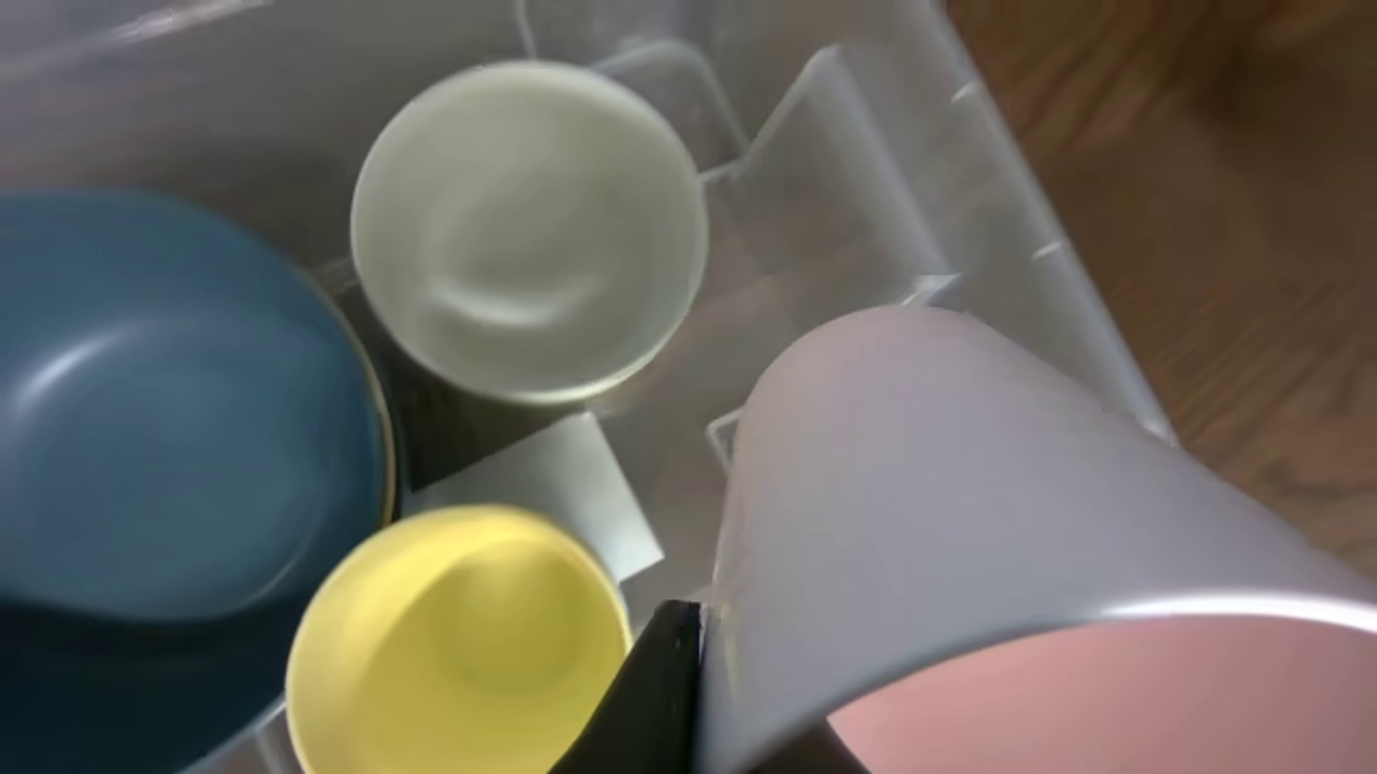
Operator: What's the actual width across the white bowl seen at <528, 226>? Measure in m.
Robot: roughly 0.118 m
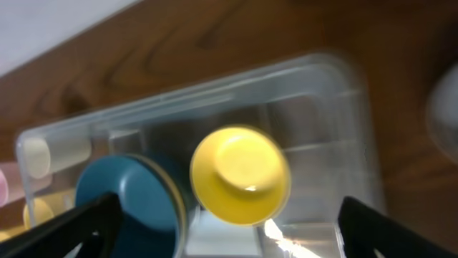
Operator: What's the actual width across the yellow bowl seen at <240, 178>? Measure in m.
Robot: roughly 0.119 m
